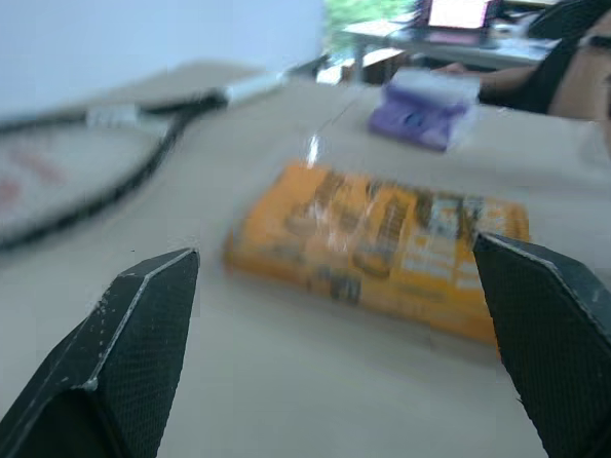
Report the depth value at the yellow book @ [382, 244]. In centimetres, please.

Around 30.3 cm

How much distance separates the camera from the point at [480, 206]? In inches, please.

Around 13.5 in

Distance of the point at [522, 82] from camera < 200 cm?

Yes

